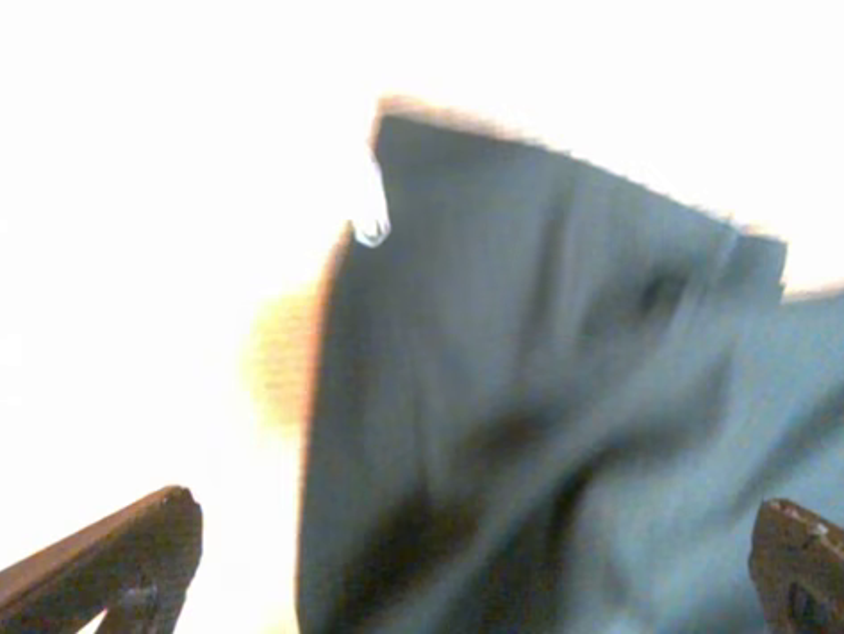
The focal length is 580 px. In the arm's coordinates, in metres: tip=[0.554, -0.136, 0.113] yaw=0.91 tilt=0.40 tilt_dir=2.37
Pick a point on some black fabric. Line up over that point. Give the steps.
Black fabric: pixel (582, 393)
Going straight down, the gripper lands at: (463, 390)
Gap right in the image ~ 0.044 m
Gap up in the image ~ -0.001 m
Image right, in the arm's axes = (cos(yaw), sin(yaw)) = (cos(0.91), sin(0.91)) = (0.614, 0.790)
Image up, in the arm's axes = (-sin(yaw), cos(yaw)) = (-0.790, 0.614)
Move = gap right * image right + gap up * image up = 0.044 * (0.614, 0.790) + (-0.001) * (-0.790, 0.614) = (0.028, 0.034) m
Goal = tip + move = (0.554, -0.136) + (0.028, 0.034) = (0.582, -0.102) m
Distance to move = sqrt(0.028**2 + 0.034**2) = 0.044 m
Lined up already (within 0.02 m)? 0.044 >= 0.02, so no
